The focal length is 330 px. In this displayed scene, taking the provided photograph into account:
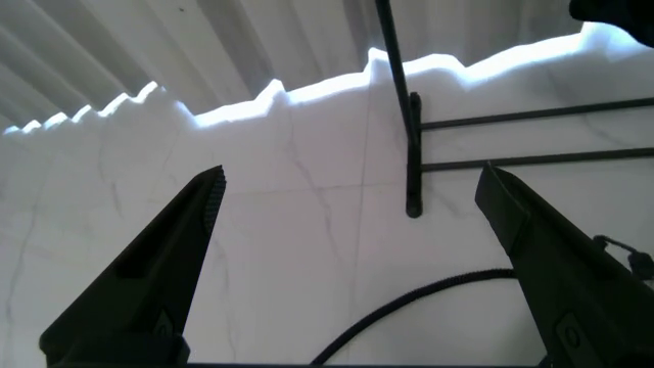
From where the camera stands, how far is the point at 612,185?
2.352 feet

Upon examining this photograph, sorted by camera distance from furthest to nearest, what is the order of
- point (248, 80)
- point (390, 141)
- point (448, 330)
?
point (248, 80), point (390, 141), point (448, 330)

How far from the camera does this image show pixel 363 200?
2.914ft

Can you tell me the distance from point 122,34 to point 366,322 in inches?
45.39

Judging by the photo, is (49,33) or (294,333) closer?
(294,333)

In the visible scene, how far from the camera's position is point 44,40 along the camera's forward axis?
1309mm

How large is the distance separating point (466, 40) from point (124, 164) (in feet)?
4.207

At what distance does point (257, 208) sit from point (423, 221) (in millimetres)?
471

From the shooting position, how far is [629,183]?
0.709 metres

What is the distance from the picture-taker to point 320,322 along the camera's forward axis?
76.5 cm

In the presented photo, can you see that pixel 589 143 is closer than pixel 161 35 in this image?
Yes

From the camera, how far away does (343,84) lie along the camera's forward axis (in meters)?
1.120

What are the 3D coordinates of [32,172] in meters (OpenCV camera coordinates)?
(-1.295, -0.074, 1.480)

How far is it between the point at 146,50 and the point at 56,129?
843 millimetres

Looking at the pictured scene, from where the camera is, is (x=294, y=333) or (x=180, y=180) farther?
(x=180, y=180)

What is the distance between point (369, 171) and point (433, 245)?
0.887ft

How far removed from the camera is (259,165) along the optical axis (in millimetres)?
1067

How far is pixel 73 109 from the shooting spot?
160.7cm

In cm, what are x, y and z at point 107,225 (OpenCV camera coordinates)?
(-74.4, 12.7, 115.1)

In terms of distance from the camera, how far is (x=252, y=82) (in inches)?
46.91

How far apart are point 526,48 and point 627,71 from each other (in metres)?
0.243

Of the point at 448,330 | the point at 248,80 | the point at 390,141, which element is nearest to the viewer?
the point at 448,330

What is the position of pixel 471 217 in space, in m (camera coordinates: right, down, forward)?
(0.345, 0.067, 0.777)
